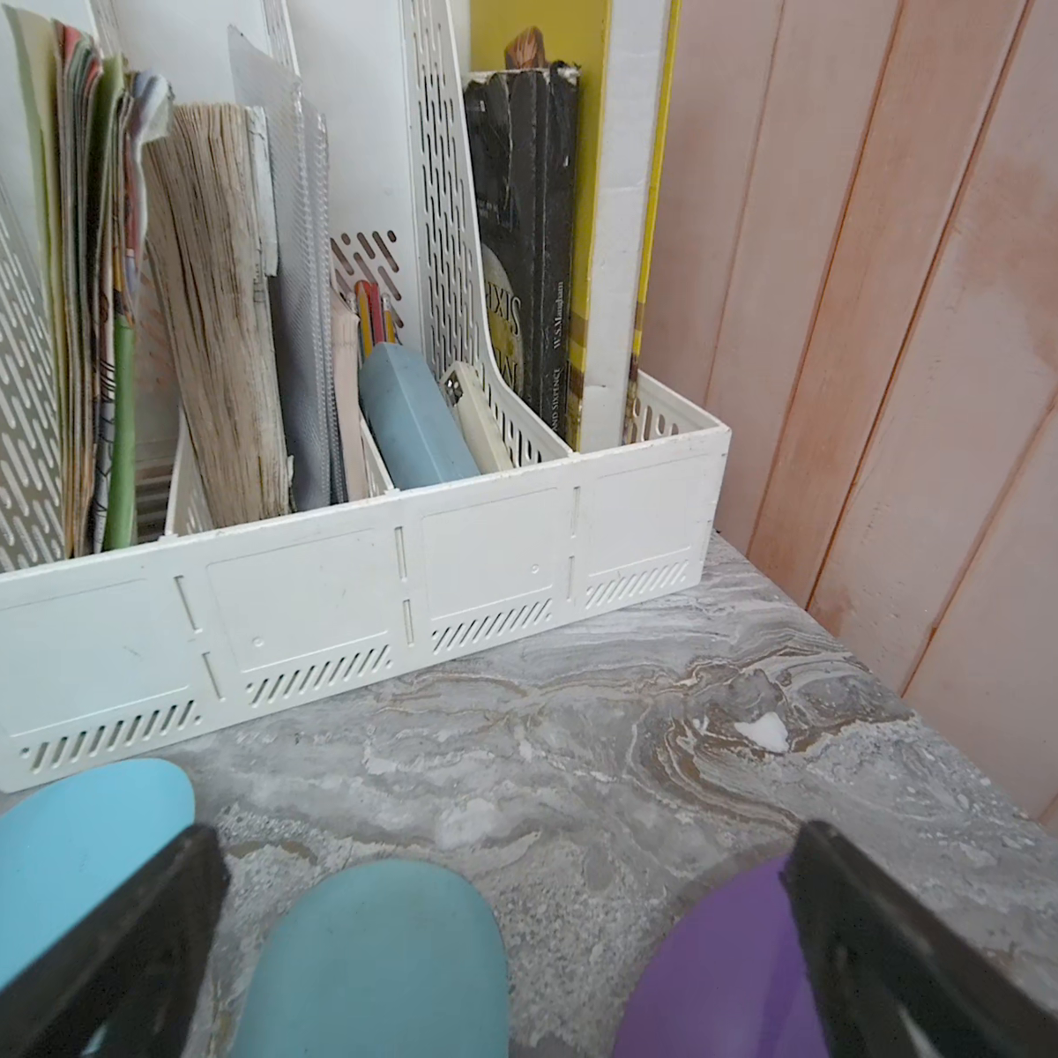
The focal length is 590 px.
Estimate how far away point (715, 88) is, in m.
0.343
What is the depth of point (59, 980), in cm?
6.4
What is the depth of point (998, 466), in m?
0.247
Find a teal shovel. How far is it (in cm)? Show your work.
Pixel: (375, 963)
Edges: (259, 958), (507, 958)
Span in pixels = 507 − 259 = 248 px
Real span ≈ 8.0 cm
Depth = focal length × real span ÷ span in pixels = 590 × 8.0 ÷ 248 = 19.0 cm
